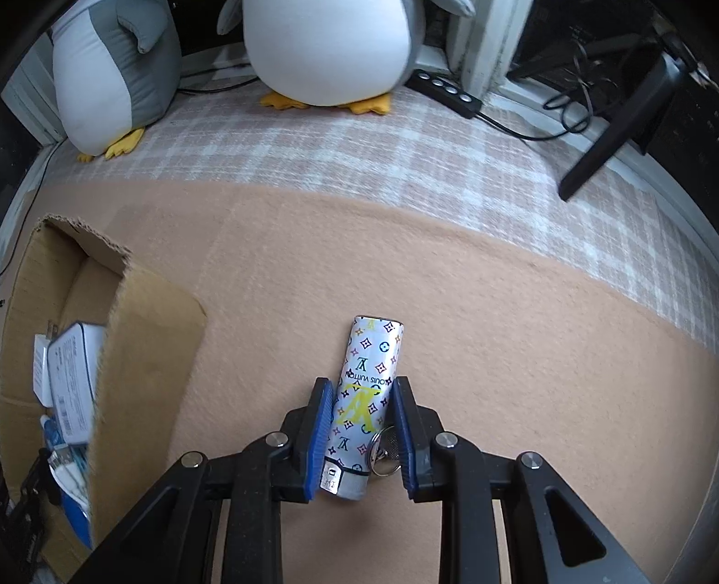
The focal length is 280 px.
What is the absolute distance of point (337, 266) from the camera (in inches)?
5.59

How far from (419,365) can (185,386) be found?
0.120 m

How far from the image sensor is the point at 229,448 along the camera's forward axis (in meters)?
0.114

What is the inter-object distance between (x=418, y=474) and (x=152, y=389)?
0.356ft

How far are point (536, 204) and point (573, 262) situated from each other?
45mm

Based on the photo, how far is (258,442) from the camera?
0.232ft

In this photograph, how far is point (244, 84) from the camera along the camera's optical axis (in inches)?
8.31

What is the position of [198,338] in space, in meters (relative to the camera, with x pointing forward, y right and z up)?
(0.126, -0.082, -0.022)

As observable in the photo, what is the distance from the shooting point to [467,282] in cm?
13.8

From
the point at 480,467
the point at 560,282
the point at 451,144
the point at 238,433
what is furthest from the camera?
the point at 451,144

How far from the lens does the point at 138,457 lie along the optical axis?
81 millimetres

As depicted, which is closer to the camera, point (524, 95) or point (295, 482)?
point (295, 482)

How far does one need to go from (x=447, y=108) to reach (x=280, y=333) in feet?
0.691

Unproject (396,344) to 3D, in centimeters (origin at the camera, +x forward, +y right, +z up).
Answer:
(12.1, 1.6, -2.3)

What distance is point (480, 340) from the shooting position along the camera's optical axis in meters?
0.129

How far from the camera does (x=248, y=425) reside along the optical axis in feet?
0.388

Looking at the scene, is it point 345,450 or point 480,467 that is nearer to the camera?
point 480,467

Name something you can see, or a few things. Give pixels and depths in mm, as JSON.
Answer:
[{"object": "plaid blanket", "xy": [405, 151], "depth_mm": 170}, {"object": "patterned lighter", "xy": [366, 385], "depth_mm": 111}]
